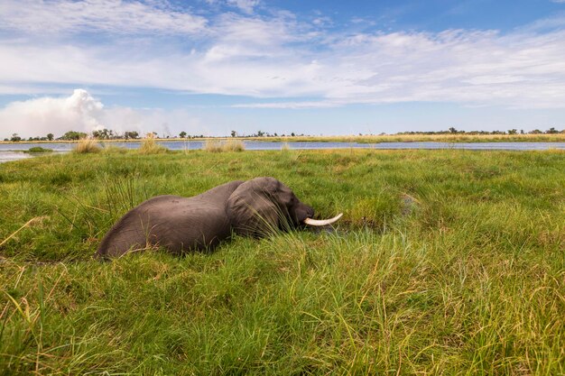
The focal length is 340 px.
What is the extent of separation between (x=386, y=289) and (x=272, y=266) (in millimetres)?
1192

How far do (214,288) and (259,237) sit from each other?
145cm

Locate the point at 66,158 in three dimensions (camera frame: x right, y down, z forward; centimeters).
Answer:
(-866, -119, 1378)

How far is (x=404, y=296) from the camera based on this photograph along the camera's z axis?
7.69ft

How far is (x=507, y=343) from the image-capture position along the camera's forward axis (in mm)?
1786

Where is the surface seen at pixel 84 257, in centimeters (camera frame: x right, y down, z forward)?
(-225, 79, 391)

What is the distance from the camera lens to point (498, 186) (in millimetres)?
7188

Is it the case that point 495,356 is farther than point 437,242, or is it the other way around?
point 437,242

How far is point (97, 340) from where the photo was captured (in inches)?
75.5

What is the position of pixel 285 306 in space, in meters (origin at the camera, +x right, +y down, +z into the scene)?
(0.02, 0.79, 2.31)

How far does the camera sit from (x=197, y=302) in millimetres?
2615

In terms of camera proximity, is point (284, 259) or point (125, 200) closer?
point (284, 259)

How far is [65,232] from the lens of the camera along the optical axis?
14.6 ft

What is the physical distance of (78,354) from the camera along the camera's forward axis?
1644 millimetres

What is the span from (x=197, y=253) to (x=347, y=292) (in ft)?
6.03

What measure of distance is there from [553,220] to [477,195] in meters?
2.37

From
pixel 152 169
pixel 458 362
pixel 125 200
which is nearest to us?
pixel 458 362

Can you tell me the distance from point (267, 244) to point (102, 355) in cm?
222

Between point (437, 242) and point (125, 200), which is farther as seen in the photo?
point (125, 200)

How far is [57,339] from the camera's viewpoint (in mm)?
1857

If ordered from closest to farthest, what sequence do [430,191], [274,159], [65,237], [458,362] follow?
[458,362], [65,237], [430,191], [274,159]

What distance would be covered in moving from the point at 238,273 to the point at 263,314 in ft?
2.66

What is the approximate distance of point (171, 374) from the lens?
1742 millimetres
